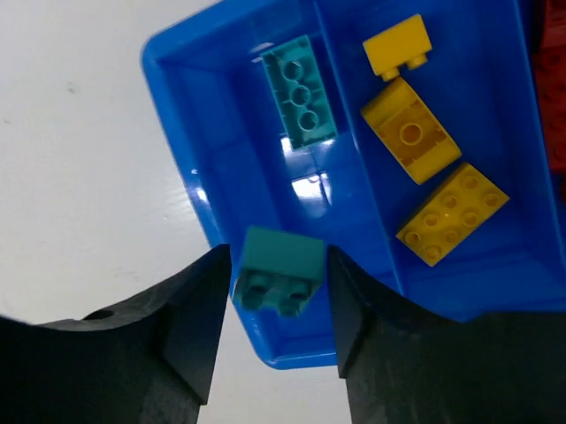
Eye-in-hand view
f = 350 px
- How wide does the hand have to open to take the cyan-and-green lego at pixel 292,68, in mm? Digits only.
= 31
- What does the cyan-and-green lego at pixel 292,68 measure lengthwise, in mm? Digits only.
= 62
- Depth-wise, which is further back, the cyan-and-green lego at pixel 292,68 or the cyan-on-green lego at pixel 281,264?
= cyan-and-green lego
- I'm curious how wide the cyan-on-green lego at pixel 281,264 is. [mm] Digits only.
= 32
